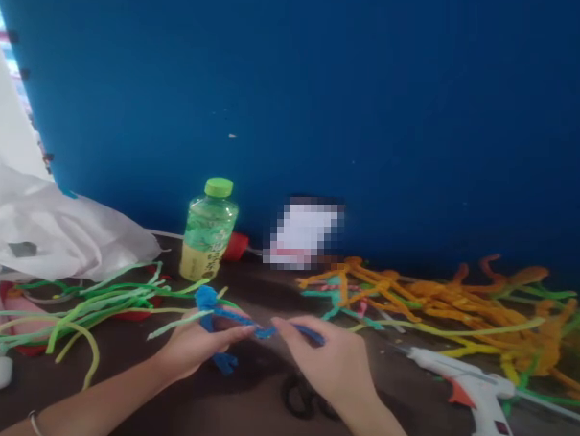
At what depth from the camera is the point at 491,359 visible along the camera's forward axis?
0.49 m

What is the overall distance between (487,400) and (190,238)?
16.14 inches

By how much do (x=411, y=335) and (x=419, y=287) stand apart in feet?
0.31

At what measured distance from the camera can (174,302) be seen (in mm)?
398

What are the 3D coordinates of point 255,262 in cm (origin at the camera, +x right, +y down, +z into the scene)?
(-5.6, 10.0, 52.6)

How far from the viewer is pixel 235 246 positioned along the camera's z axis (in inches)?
19.01

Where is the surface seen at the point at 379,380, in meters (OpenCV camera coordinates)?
(0.105, 0.257, 0.389)

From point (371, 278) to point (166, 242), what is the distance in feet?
1.10

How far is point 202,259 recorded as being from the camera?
40.3cm

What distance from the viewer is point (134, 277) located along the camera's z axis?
393mm

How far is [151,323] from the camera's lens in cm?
34.7

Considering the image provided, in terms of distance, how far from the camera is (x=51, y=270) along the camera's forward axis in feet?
0.97

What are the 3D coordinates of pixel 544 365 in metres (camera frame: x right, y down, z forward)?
(0.290, 0.239, 0.459)

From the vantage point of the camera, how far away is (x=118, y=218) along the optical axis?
40.2 cm

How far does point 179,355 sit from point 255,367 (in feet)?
0.40

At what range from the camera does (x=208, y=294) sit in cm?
32.4

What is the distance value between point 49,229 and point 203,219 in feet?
0.66
